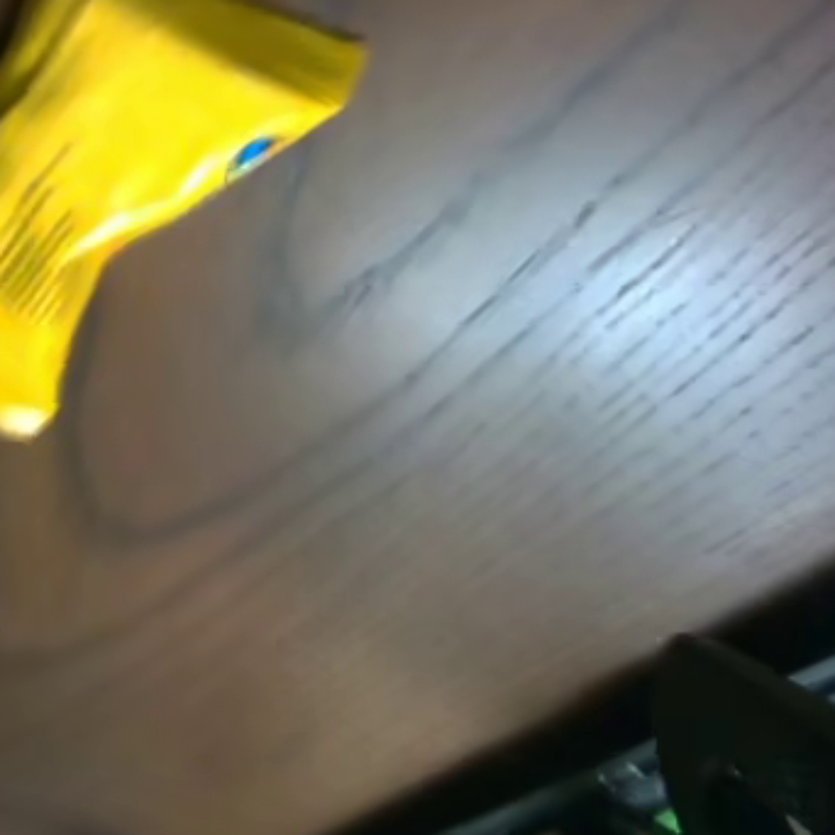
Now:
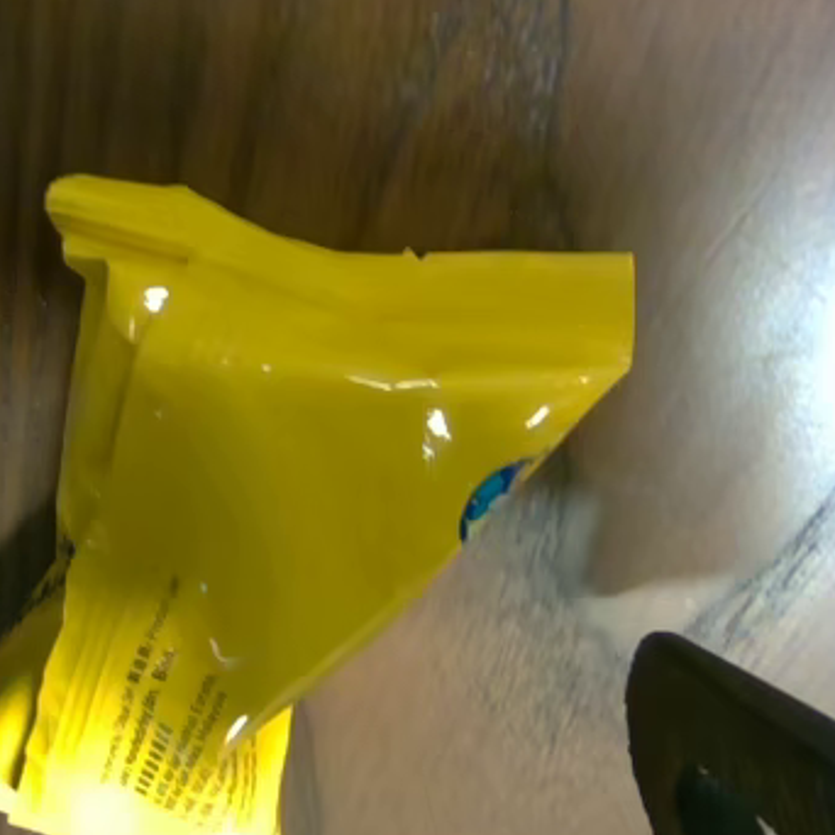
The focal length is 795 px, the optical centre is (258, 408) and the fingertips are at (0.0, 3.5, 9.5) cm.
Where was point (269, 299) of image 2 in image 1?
out of view
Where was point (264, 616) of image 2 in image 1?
[116, 176]
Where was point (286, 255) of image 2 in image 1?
out of view
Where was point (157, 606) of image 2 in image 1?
[50, 160]
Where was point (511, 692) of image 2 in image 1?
[235, 315]
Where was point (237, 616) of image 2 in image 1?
[99, 173]
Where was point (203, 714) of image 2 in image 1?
[57, 234]
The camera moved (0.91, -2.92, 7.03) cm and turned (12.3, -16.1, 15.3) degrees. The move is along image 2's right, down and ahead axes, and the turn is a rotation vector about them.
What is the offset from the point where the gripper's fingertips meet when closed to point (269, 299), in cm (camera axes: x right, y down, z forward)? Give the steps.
Match in image 1: out of view, so can't triangulate
Depth ≈ 7.8 cm
Right of the camera = (x − centre x) × depth / focal length = (269 − 258) × 7.8 / 795 = 0.1 cm
Down from the camera = (y − centre y) × depth / focal length = (299 − 408) × 7.8 / 795 = -1.1 cm
Offset = (right, down, depth) − fingertips = (0.1, -1.1, 7.8) − (0.0, 3.5, 9.5) = (0.1, -4.6, -1.7) cm
Would closing now pinch that exact spot? no
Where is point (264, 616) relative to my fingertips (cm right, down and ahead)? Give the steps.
Match in image 1: (116, 176)
Lens distortion: small
Corrected for the turn = (116, 176) rotated by (-12.3, 16.1, -15.3) degrees = (309, 368)
Shift in y = 368 − 616 = -248 px
Pixels from centre = 368 − 408 = -40 px
Depth = (focal length × move down − pixels from centre × move ahead) / shift = (795 × (-2.92) − (-40) × 7.03) / (-248) = (-2321.4 − (-281.2)) / (-248) = -2040.2 / (-248) = 8.2 cm
Right of the camera = (x − centre x) × depth / focal length = (264 − 258) × 8.2 / 795 = 0.1 cm
Down from the camera = (y − centre y) × depth / focal length = (616 − 408) × 8.2 / 795 = 2.1 cm
Offset = (right, down, depth) − fingertips = (0.1, 2.1, 8.2) − (0.0, 3.5, 9.5) = (0.1, -1.4, -1.3) cm
Would closing now pinch that exact spot? maybe
